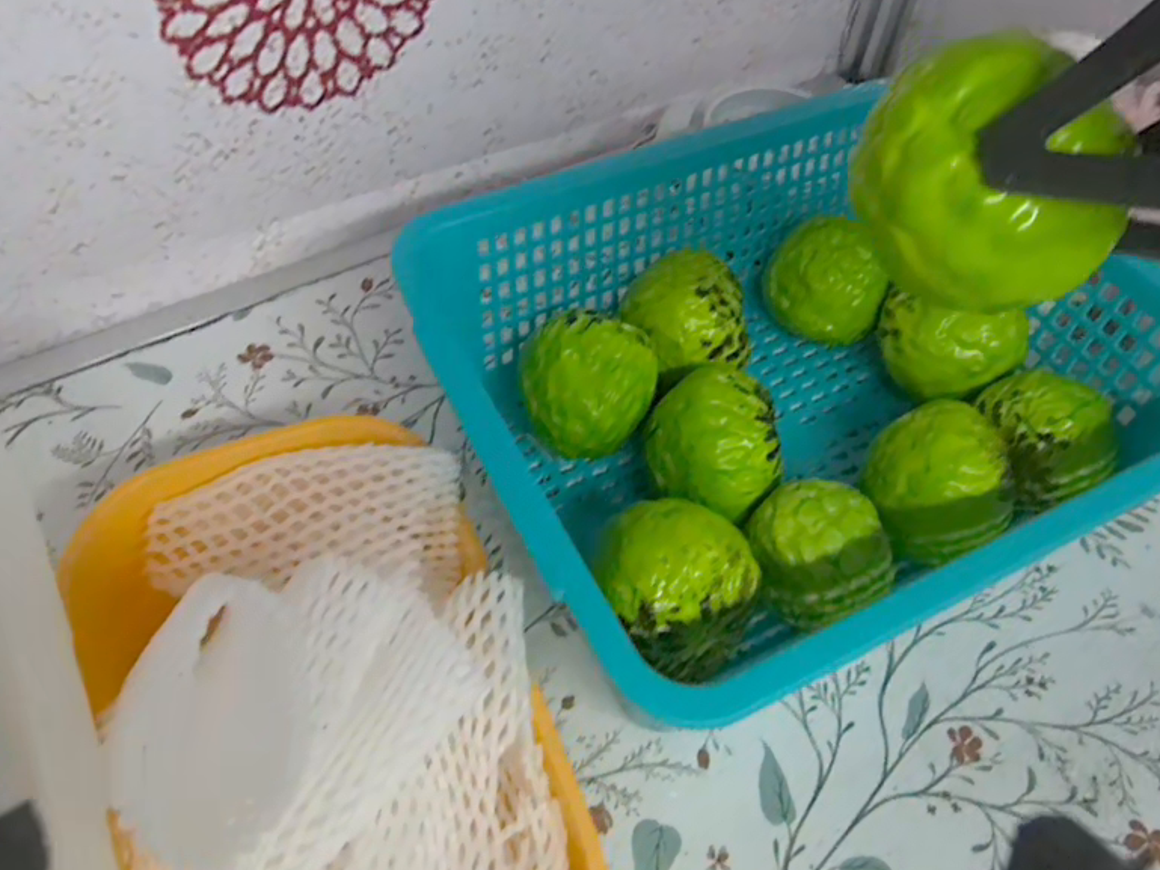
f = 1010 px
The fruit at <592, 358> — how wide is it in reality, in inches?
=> 2.7 inches
